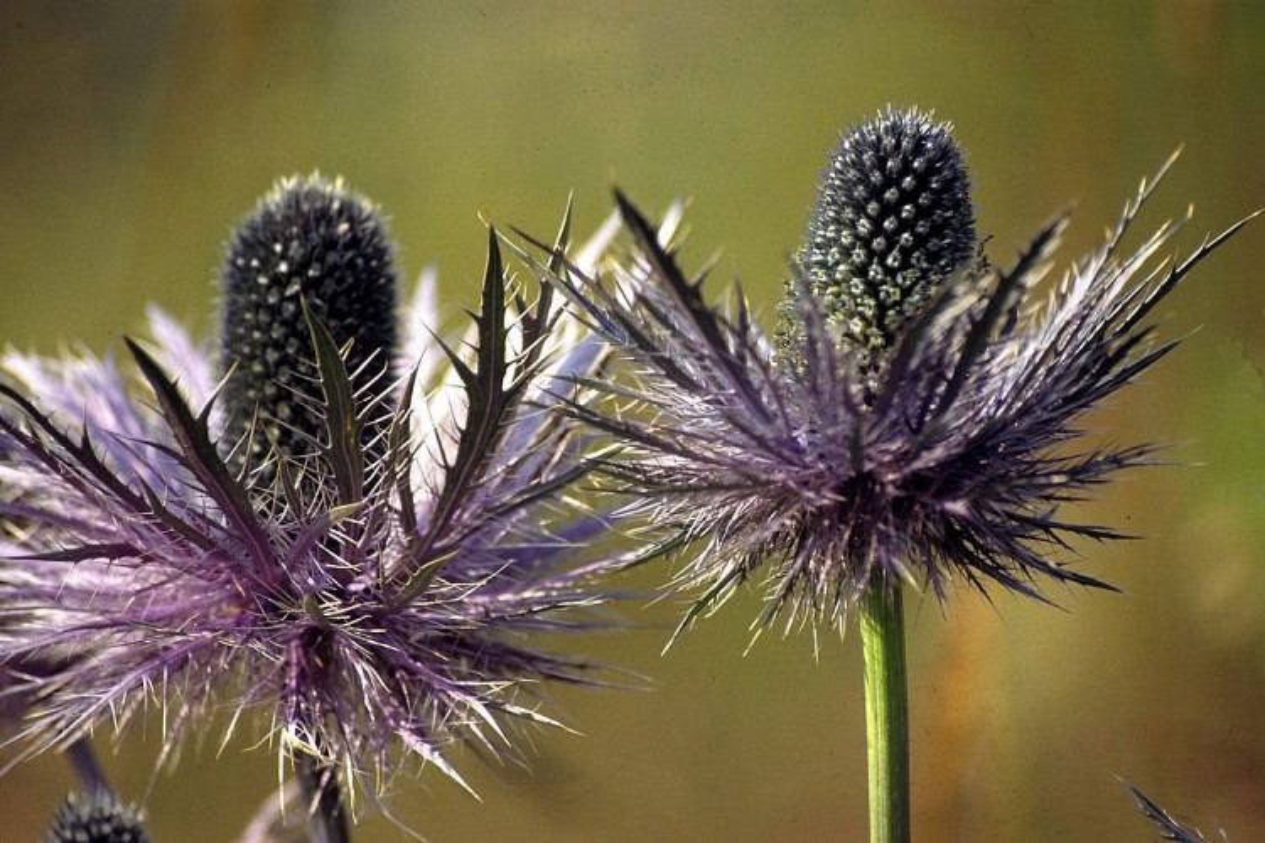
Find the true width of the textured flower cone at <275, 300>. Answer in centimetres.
2.6 cm.
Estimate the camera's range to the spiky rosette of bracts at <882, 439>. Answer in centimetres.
22.1 cm.
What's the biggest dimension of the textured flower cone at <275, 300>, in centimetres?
4.4 cm.
